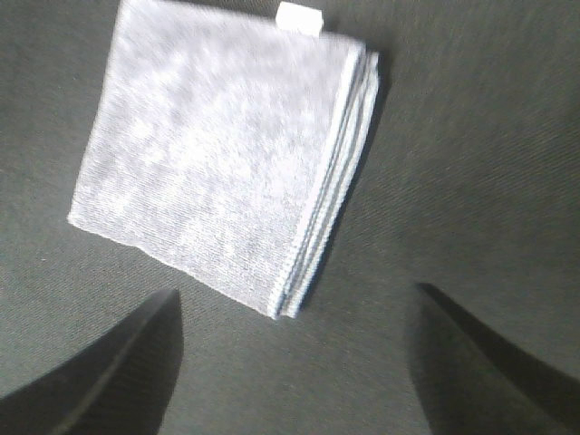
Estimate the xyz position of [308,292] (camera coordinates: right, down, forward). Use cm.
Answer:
(1.1, 5.3, 26.5)

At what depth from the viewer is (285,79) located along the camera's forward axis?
0.792 ft

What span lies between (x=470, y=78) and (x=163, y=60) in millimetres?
173

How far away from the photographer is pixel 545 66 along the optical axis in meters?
0.22

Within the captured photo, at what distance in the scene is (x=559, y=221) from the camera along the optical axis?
0.723 ft

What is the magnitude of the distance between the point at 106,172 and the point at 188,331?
0.377ft

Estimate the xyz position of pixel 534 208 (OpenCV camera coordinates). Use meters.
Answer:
(0.119, 0.003, 0.224)

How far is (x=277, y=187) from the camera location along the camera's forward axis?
0.811 feet

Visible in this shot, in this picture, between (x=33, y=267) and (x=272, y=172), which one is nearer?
(x=272, y=172)

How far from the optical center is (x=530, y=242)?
0.738 feet

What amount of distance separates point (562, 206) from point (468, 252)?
48 mm

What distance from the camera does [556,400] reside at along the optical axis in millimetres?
69

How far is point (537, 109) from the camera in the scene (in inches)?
8.73

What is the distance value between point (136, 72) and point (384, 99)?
0.15 m

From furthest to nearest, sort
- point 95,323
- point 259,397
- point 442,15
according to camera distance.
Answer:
1. point 95,323
2. point 259,397
3. point 442,15

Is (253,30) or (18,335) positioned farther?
(18,335)

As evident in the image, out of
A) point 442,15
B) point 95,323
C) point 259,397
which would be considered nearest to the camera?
point 442,15

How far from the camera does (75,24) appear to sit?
1.047 feet

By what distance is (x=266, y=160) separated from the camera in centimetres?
24.9

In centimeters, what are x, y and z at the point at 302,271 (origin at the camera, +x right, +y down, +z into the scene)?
(0.7, 3.9, 25.1)

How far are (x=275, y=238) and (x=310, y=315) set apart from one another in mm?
53

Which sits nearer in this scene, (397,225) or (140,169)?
(397,225)

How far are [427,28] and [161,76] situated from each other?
0.15 metres
